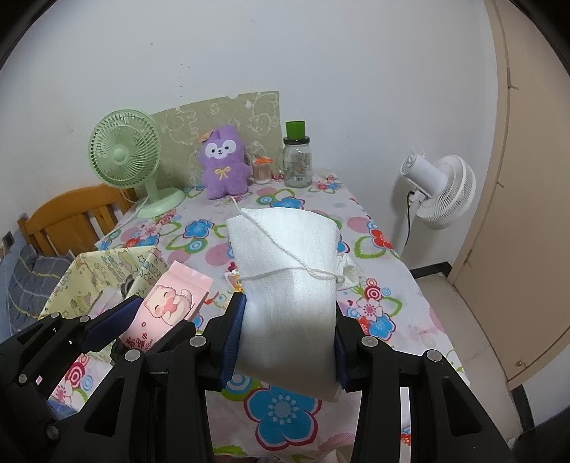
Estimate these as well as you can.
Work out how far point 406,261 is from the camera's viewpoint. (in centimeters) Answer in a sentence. Point 406,261 is at a depth of 108.1 centimeters.
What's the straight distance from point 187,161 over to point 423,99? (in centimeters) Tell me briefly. Straight-line distance, point 187,161 to point 423,99: 89.1 centimeters.
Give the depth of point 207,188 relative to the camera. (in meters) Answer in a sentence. The range from the camera to point 207,188 is 0.591 meters.
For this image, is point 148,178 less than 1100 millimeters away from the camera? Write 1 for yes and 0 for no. 1
